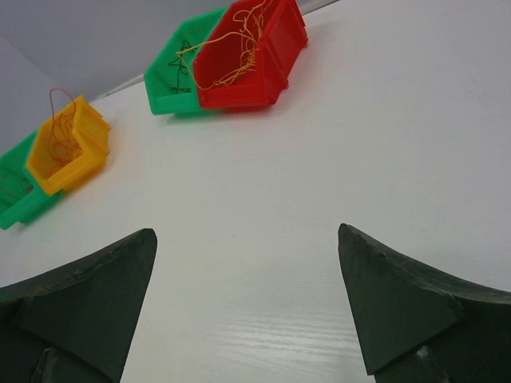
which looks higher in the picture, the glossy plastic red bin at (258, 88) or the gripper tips the glossy plastic red bin at (258, 88)
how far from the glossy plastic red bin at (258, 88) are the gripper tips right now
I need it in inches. approximately 11.7 inches
